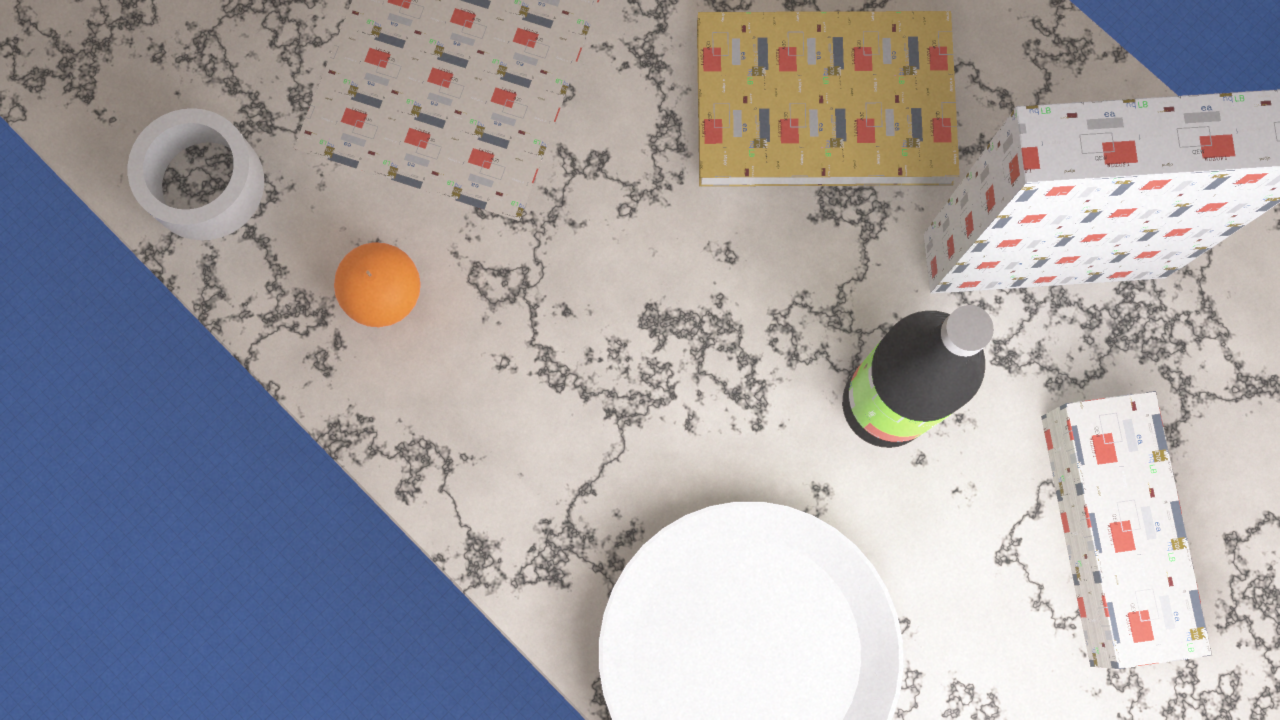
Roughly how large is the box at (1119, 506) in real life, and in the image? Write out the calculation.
Real size ≈ 20.7 cm
Edge pixels: (1098, 399), (1151, 663)
Apparent size = √((1151 - 1098)² + (663 - 399)²) = 269 px
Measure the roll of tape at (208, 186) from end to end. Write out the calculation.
Real size ≈ 11.2 cm
Edge pixels: (148, 126), (244, 222)
Apparent size = √((244 - 148)² + (222 - 126)²) = 136 px
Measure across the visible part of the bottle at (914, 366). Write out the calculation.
Real size ≈ 7.3 cm
Edge pixels: (884, 336), (957, 409)
Apparent size = √((957 - 884)² + (409 - 336)²) = 103 px
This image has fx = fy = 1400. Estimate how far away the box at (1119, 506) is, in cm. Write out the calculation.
Depth = focal length × real size / apparent size = 1400 × 20.7 / 269 = 107.7 cm
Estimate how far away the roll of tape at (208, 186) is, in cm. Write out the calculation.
Depth = focal length × real size / apparent size = 1400 × 11.2 / 136 = 115.3 cm
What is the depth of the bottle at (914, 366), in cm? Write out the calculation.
Depth = focal length × real size / apparent size = 1400 × 7.3 / 103 = 99.2 cm
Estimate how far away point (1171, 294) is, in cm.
120.1
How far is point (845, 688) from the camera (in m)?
1.134
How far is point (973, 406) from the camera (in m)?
1.182
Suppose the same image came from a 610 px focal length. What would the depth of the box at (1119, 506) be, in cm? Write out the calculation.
Depth = focal length × real size / apparent size = 610 × 20.7 / 269 = 46.9 cm
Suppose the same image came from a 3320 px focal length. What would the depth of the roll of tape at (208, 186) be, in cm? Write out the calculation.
Depth = focal length × real size / apparent size = 3320 × 11.2 / 136 = 273.4 cm
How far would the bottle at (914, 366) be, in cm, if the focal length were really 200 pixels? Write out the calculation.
Depth = focal length × real size / apparent size = 200 × 7.3 / 103 = 14.2 cm
